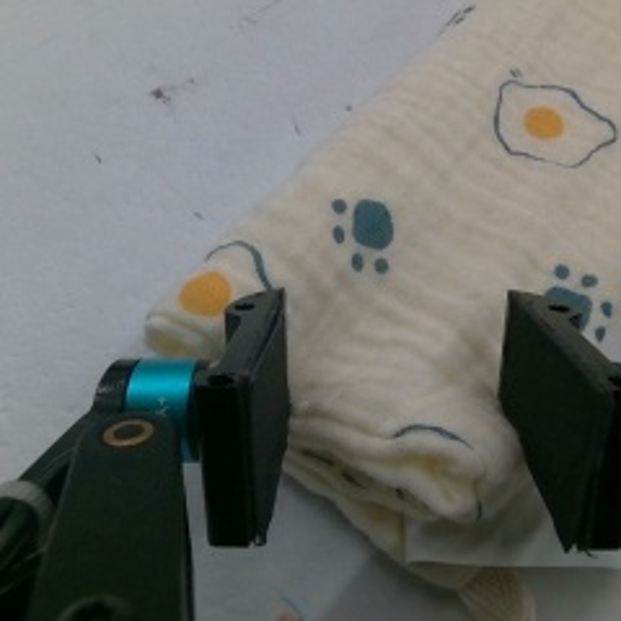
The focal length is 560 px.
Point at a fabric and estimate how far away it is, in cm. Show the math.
Pixel: (492, 185)
Endpoints: (385, 92), (610, 317)
Size in the image = sqrt((610 - 385)^2 + (317 - 92)^2) = 318 px
True size ≈ 7.2 cm
Distance from the camera = focal length * true size / size in the image = 560 * 7.2 / 318 = 12.7 cm
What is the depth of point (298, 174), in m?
0.12
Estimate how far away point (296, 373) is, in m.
0.10
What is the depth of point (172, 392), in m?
0.08
